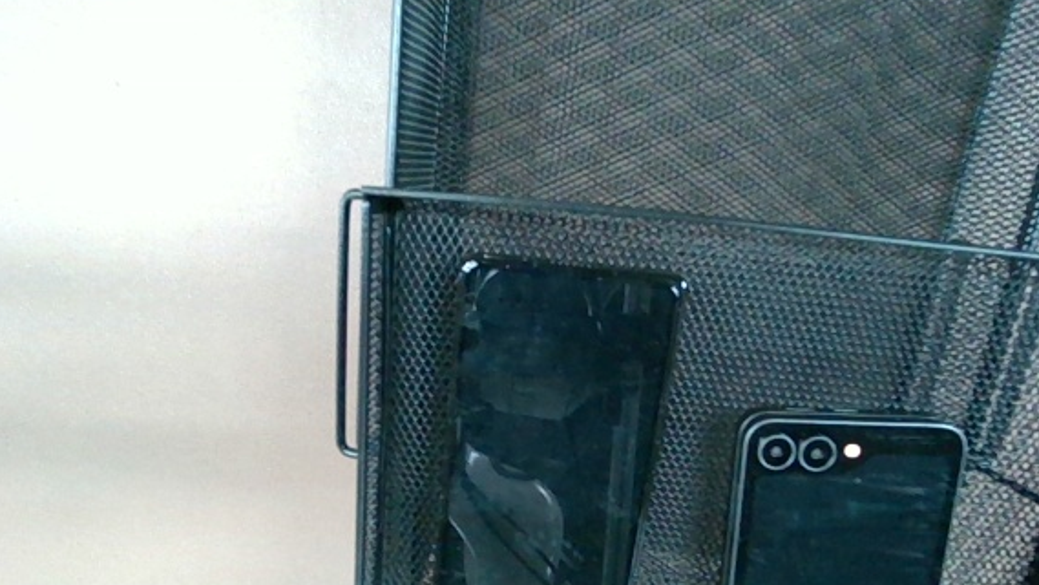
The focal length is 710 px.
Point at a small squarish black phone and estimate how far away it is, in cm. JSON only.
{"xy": [842, 529], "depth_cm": 23.3}
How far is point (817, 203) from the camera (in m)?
0.340
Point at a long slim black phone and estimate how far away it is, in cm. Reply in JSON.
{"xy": [550, 478], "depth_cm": 24.5}
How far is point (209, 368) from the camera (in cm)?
38.1
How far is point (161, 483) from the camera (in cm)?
40.2
